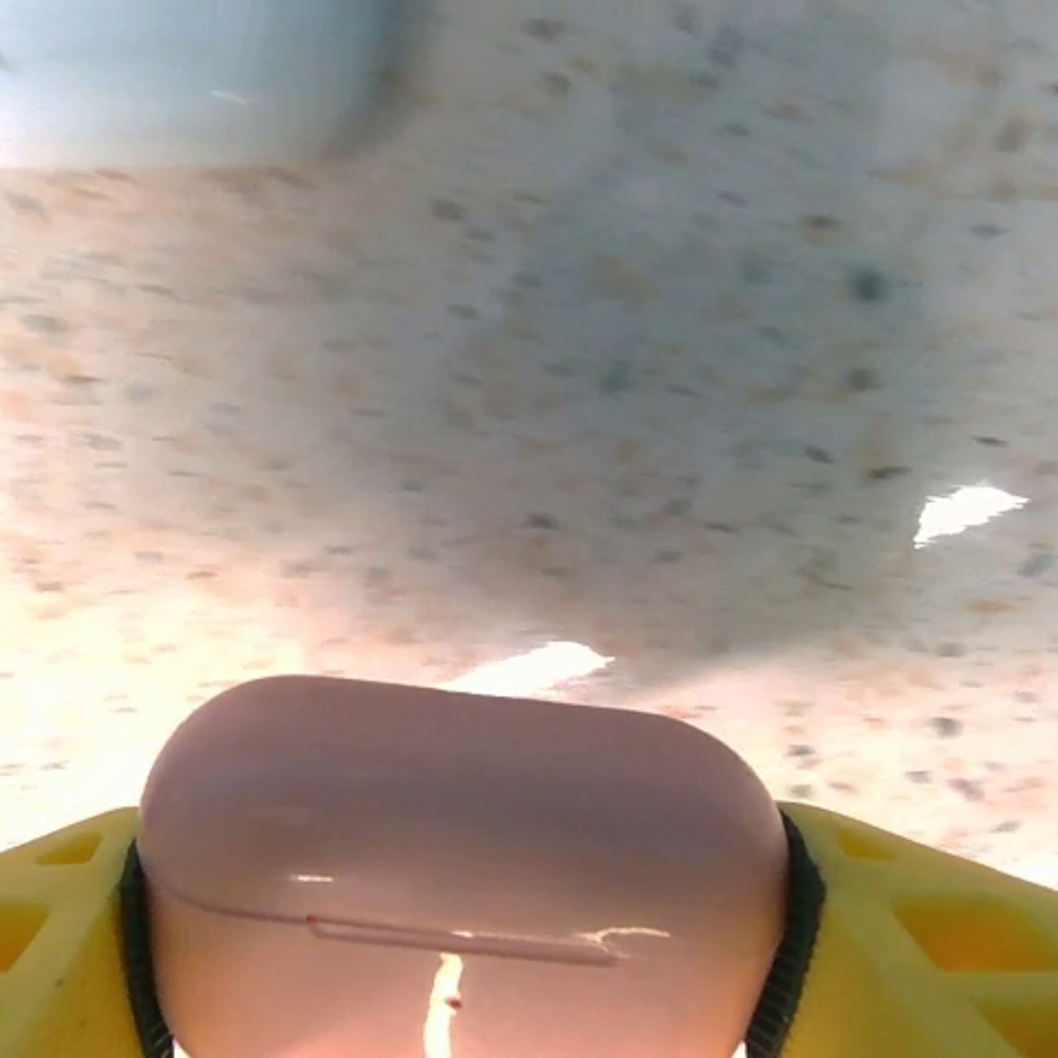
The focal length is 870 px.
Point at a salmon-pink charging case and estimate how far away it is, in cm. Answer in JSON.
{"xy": [391, 871], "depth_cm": 7.2}
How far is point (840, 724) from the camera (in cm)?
11.3
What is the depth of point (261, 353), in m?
0.114
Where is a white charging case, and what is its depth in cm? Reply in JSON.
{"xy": [18, 82], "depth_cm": 8.8}
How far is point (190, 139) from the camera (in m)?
0.088
